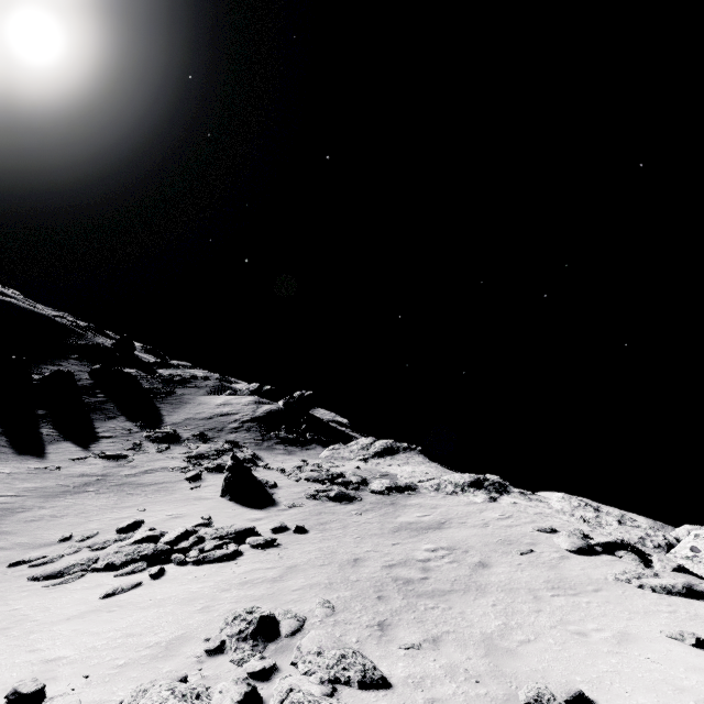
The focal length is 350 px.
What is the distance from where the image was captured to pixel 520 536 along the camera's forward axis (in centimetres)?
1489

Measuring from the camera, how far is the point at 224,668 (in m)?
6.43

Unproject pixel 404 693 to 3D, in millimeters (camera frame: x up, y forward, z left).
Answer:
(-5545, 5715, -848)

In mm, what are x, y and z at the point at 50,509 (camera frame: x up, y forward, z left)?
(-7834, 17469, 14985)

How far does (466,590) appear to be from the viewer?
1003 cm

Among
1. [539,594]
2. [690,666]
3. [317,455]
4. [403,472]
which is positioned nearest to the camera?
[690,666]

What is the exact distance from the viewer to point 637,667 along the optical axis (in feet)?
22.4

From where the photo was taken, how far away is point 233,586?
984cm

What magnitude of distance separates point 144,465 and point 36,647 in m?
20.3

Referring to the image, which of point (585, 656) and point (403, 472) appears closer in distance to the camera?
point (585, 656)

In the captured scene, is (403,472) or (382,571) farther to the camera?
(403,472)

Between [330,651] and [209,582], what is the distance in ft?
17.8

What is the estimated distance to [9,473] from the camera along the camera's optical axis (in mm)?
21656

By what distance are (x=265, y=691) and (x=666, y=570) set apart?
13.3 metres

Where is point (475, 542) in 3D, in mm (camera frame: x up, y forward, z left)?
(-7616, 14047, -4938)

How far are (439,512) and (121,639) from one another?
48.3 feet

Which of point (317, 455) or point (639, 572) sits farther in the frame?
point (317, 455)

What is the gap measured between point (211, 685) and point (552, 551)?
12546mm

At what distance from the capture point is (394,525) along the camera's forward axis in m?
16.1

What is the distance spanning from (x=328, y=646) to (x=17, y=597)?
965cm

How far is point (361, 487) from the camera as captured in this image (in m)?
22.8

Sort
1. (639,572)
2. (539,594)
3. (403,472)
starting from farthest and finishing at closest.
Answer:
(403,472), (639,572), (539,594)

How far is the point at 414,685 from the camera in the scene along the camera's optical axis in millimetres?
5945
